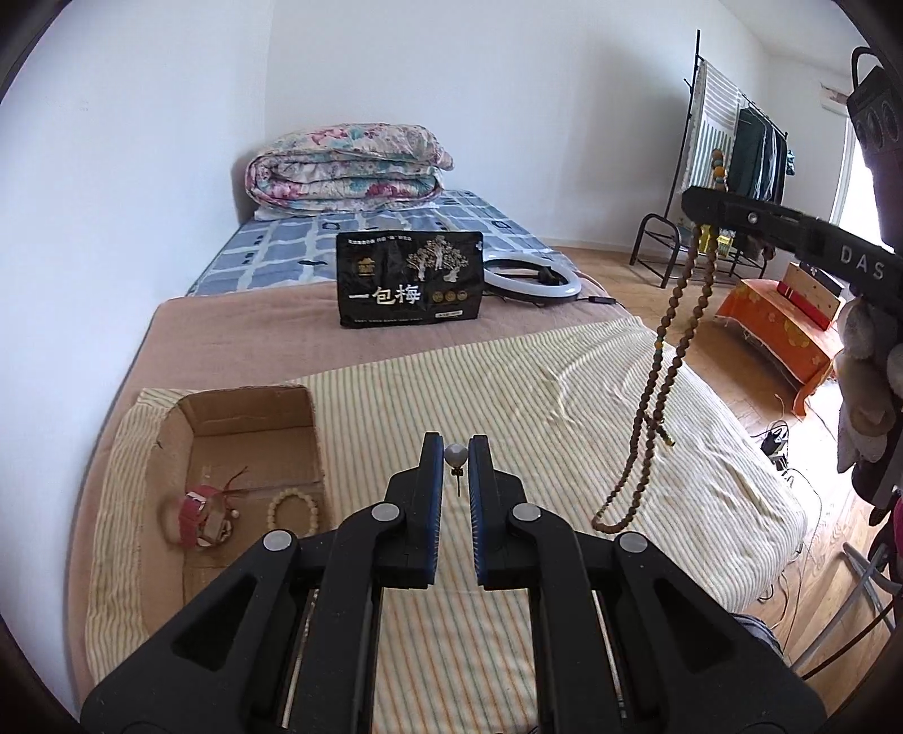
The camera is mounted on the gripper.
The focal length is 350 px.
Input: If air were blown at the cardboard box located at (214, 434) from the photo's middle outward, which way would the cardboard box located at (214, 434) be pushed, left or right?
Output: left
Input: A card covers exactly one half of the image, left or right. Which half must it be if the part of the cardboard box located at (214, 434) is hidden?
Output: left
